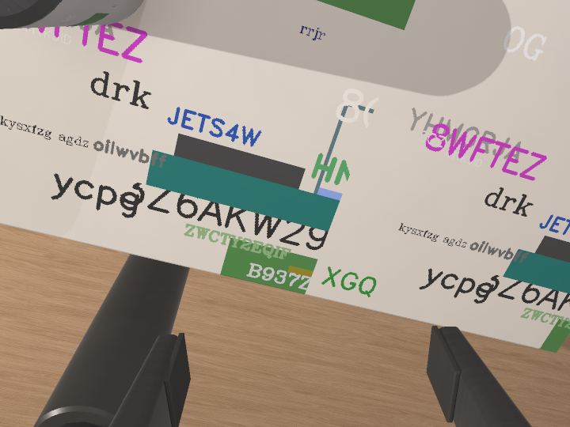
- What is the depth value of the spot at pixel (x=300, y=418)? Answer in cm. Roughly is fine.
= 125
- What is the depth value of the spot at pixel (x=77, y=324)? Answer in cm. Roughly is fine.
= 109
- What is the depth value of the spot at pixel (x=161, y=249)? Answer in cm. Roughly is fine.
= 34
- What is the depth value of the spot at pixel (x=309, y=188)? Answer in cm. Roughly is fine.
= 32
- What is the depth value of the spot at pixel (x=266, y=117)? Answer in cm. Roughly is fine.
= 30
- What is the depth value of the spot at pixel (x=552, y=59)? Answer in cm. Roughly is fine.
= 30
